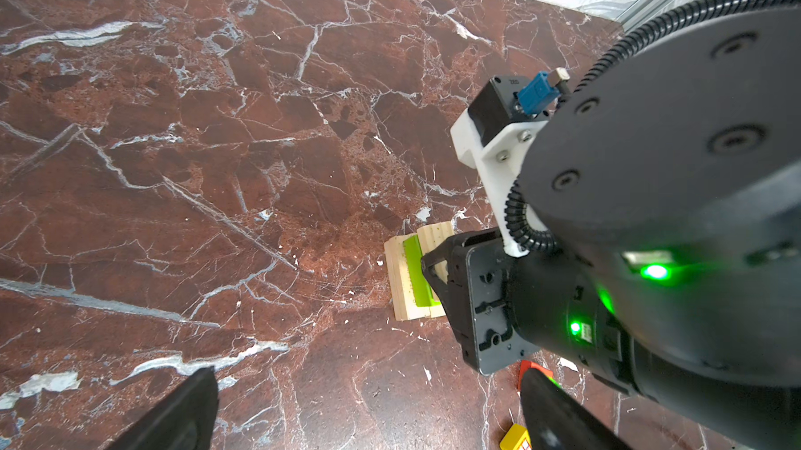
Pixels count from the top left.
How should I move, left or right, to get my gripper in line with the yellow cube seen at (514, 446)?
Right.
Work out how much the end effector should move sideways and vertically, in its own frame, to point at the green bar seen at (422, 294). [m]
0.049 m right, 0.093 m down.
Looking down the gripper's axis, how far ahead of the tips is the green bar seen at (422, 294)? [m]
0.151 m.
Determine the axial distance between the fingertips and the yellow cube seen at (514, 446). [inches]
4.1 in.
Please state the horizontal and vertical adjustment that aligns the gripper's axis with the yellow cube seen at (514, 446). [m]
0.143 m right, 0.233 m down.
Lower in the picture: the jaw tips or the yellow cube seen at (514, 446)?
The yellow cube seen at (514, 446).
